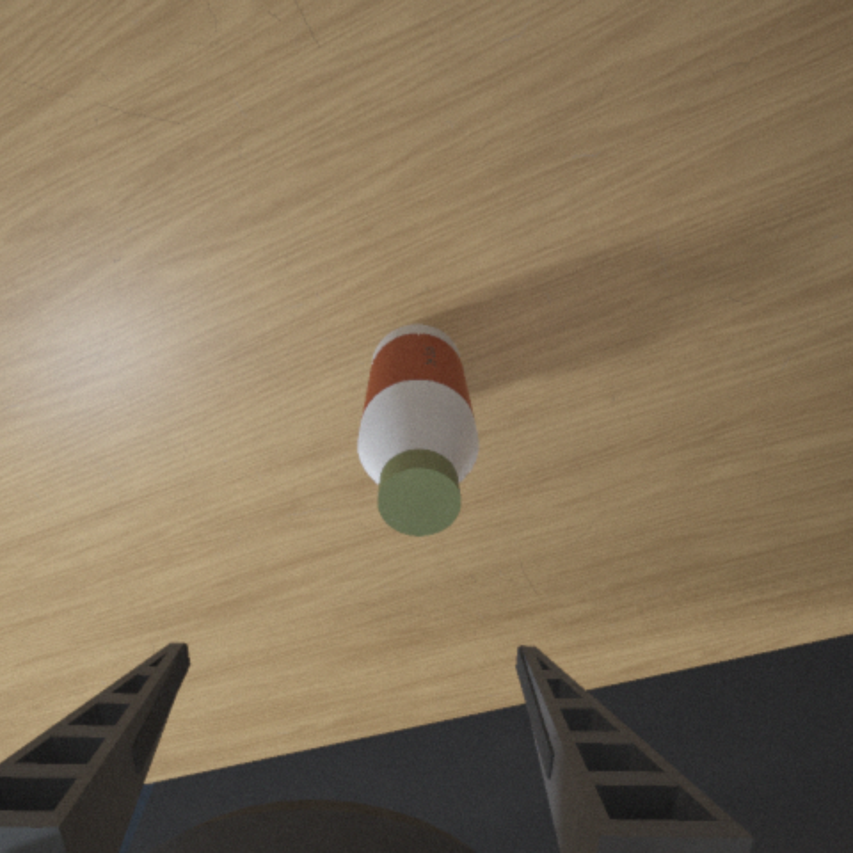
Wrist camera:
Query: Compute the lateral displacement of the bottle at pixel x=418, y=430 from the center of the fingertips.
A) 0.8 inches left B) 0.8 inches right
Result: B
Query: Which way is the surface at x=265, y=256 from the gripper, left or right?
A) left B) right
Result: A
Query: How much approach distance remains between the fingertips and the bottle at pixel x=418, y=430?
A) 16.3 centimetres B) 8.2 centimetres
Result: B
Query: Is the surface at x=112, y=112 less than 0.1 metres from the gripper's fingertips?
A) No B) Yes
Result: A
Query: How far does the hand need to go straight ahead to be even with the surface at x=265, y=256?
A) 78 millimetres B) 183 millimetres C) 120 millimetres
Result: B
